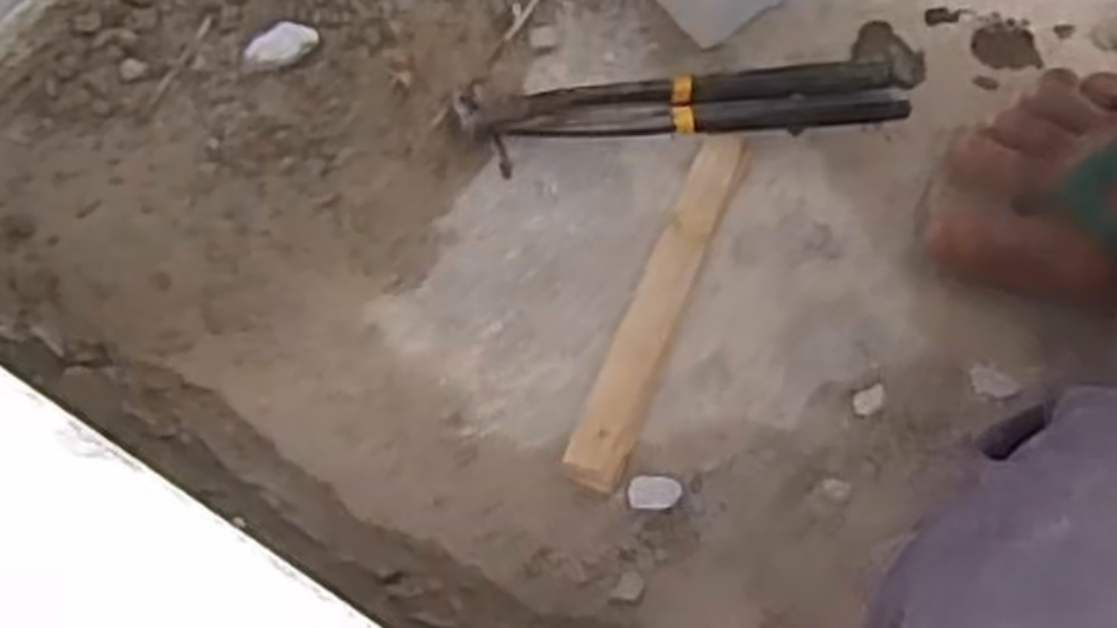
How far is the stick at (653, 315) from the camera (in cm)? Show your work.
Opposite edges: (735, 137), (583, 488)
True size ≈ 17.9 cm
Size in pixels = sqrt((735 - 583)^2 + (488 - 137)^2) = 382 px
Focal length ≈ 1250 px
Depth = focal length * true size / size in pixels = 1250 * 17.9 / 382 = 58.6 cm
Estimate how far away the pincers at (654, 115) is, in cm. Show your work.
Opposite edges: (463, 135), (908, 91)
True size ≈ 22.2 cm
Size in pixels = sqrt((908 - 463)^2 + (135 - 91)^2) = 447 px
Depth = focal length * true size / size in pixels = 1250 * 22.2 / 447 = 62.1 cm
